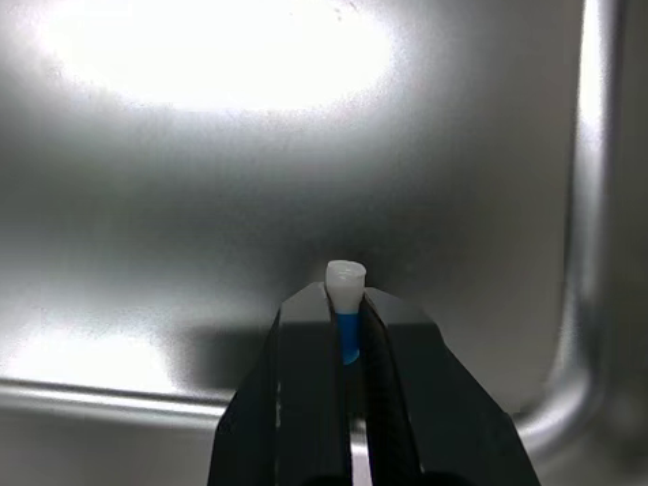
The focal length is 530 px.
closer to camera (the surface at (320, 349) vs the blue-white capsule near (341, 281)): The surface at (320, 349)
